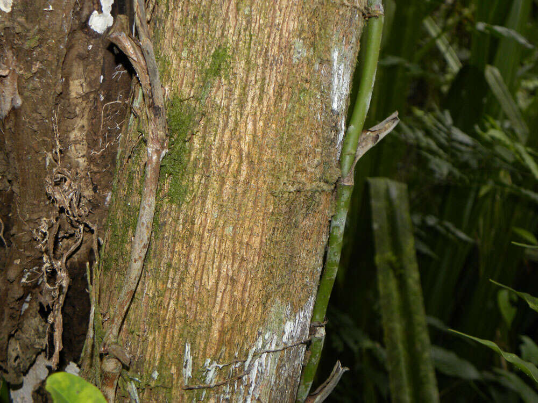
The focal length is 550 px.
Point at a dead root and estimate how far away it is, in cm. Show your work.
Pixel: (60, 239)
Edges: (51, 364), (56, 117)
Size in pixels = sqrt((56 - 51)^2 + (364 - 117)^2) = 247 px
Physical size: about 21.4 cm
Distance from the camera = focal length * physical size / size in pixels = 550 * 21.4 / 247 = 47.7 cm
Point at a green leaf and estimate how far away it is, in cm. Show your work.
Pixel: (506, 101)
Edges: (487, 65), (526, 139)
Size in pixels = sqrt((526 - 487)^2 + (139 - 65)^2) = 84 px
Physical size: about 14.0 cm
Distance from the camera = focal length * physical size / size in pixels = 550 * 14.0 / 84 = 91.7 cm
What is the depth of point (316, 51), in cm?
43.0
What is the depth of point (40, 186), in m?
0.475
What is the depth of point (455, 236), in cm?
99.0
